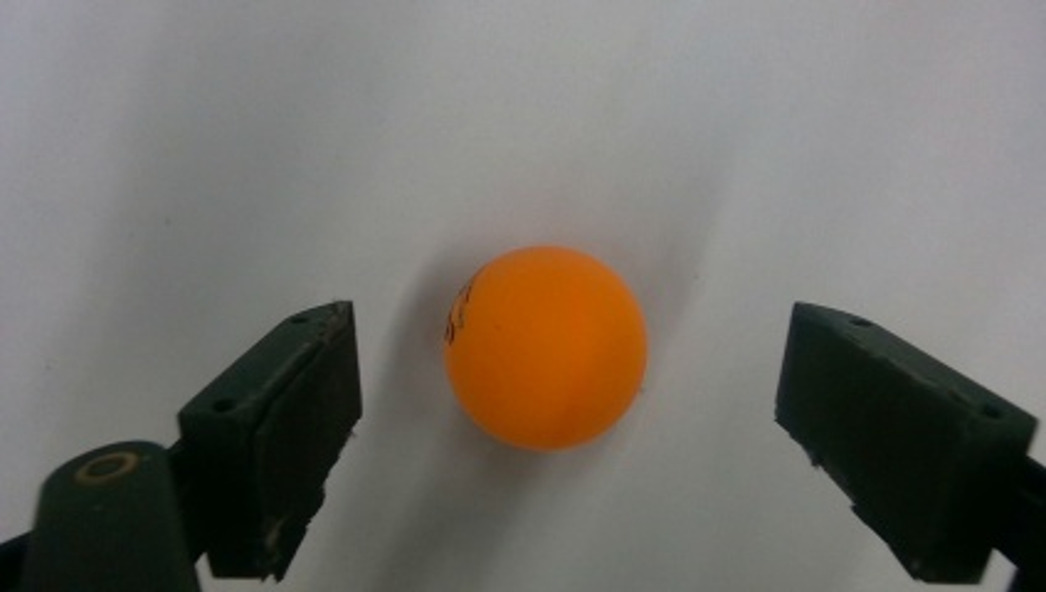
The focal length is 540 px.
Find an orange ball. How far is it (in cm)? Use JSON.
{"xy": [546, 331], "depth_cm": 9.6}
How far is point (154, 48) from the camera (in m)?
0.128
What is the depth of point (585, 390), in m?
0.100
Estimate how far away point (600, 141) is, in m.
0.134
